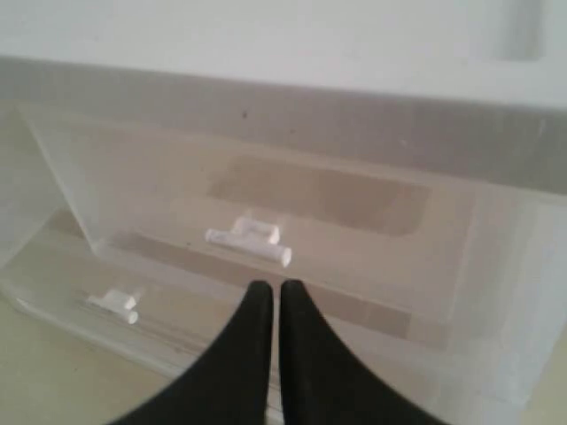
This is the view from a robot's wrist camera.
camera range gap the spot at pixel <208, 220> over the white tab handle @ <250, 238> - 23 millimeters
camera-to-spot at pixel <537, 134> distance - 83 millimeters
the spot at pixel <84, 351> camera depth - 324 millimeters
